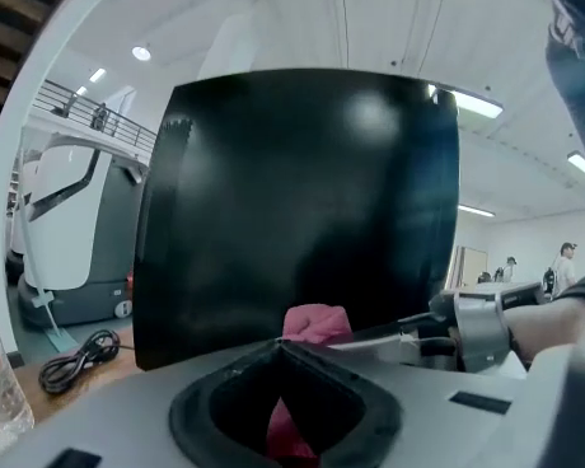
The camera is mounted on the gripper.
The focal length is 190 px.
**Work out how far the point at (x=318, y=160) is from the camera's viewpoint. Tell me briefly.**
The point at (x=318, y=160) appears at a camera distance of 19.5cm.

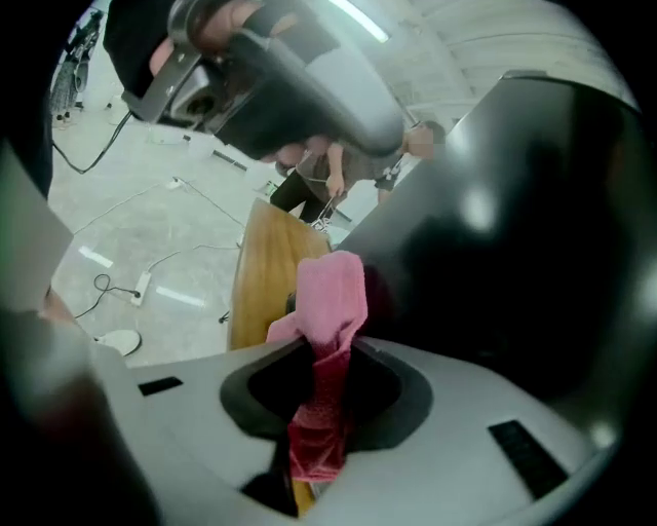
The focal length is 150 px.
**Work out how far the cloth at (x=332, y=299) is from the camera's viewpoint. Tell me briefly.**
The cloth at (x=332, y=299) appears at a camera distance of 9.7cm.

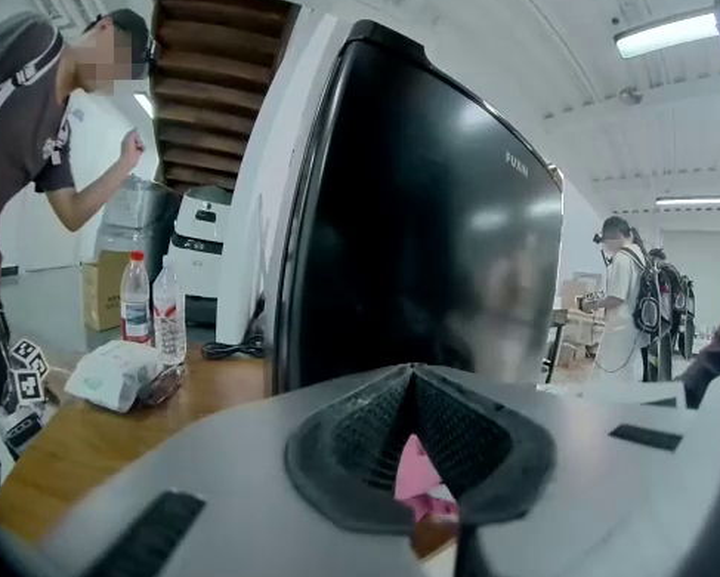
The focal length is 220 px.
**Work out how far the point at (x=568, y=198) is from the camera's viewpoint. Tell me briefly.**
The point at (x=568, y=198) appears at a camera distance of 354.1cm.

